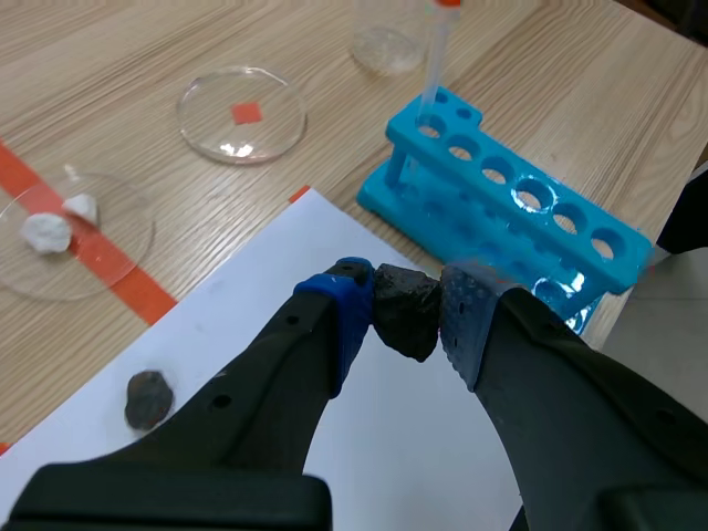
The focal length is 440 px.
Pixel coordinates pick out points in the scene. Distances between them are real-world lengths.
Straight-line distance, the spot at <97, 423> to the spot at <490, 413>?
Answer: approx. 19.4 cm
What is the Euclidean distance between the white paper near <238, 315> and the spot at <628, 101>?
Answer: approx. 38.9 cm
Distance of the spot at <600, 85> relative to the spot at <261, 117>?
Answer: approx. 30.8 cm
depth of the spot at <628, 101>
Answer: approx. 39.0 cm
